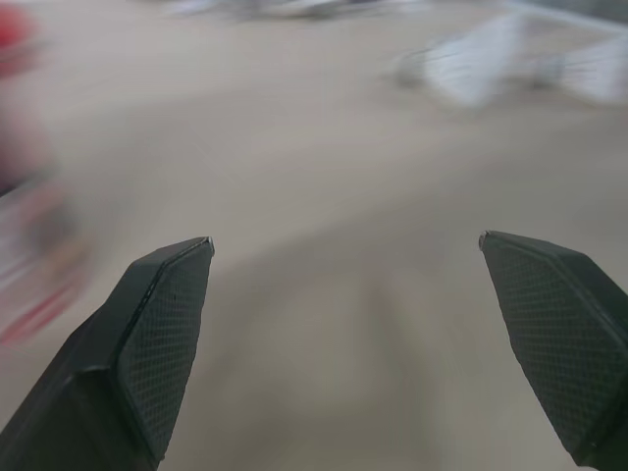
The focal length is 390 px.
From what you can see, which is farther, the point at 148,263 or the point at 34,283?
the point at 34,283

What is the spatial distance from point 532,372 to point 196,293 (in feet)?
0.246

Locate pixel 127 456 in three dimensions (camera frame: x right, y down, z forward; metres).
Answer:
(-0.030, 0.035, 0.061)

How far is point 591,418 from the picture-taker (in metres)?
0.063

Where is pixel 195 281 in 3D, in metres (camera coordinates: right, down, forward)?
(-0.028, 0.011, 0.089)

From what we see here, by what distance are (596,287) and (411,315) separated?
0.093m

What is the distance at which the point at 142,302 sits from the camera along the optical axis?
65 mm

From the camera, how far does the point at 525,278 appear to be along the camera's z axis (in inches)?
3.22

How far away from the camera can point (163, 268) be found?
0.240ft

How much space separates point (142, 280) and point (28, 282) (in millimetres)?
110

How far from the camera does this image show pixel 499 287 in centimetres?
9.4

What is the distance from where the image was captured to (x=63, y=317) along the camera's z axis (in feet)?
0.504

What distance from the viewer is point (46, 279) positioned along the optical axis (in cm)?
16.2

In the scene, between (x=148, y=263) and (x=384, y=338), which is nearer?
(x=148, y=263)

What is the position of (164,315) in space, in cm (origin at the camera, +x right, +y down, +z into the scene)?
(-2.8, 1.5, 7.1)

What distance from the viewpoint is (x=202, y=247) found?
0.095 m

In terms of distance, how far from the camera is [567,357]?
0.225 feet

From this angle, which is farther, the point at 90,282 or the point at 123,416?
the point at 90,282

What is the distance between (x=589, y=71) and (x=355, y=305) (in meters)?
0.330

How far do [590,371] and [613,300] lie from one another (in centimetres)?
1.2
